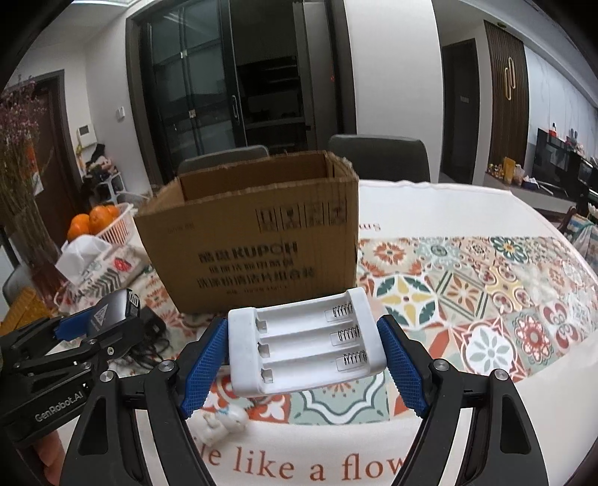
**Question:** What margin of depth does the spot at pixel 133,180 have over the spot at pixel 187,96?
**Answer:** The gap is 26.9 centimetres.

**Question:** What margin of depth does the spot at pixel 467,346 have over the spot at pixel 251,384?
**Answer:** The gap is 10.7 centimetres.

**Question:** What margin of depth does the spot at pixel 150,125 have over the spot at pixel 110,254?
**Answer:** The gap is 96.0 centimetres.

